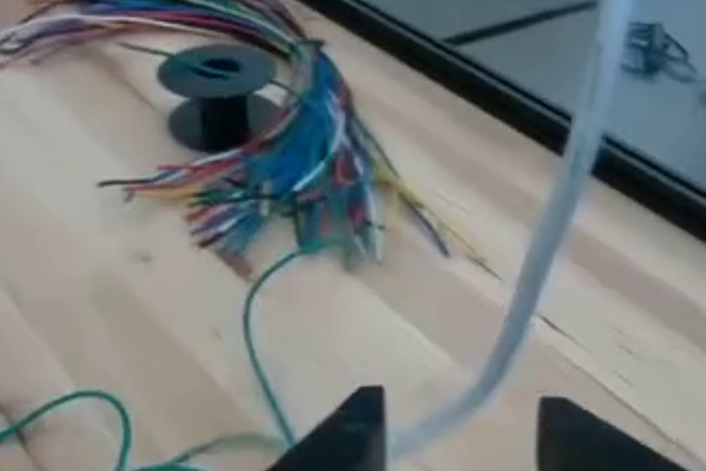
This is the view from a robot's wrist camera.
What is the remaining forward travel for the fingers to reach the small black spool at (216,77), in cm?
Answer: 31.9 cm
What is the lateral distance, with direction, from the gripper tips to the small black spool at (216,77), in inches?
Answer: Left: 4.6 in
